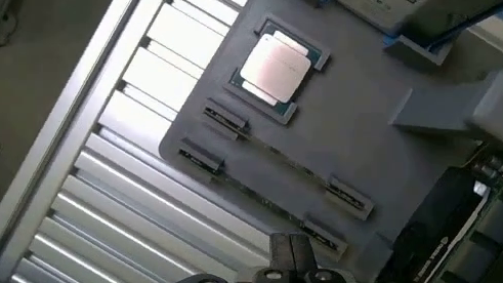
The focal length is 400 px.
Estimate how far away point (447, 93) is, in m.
0.236
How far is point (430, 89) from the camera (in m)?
0.274
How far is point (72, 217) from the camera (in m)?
0.330
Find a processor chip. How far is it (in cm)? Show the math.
Location: (275, 68)
Endpoints: (252, 51), (302, 81)
Size in pixels = √((302 − 252)² + (81 − 51)²) = 58 px
Real size ≈ 4.3 cm
Depth = focal length × real size ÷ size in pixels = 400 × 4.3 ÷ 58 = 29.7 cm
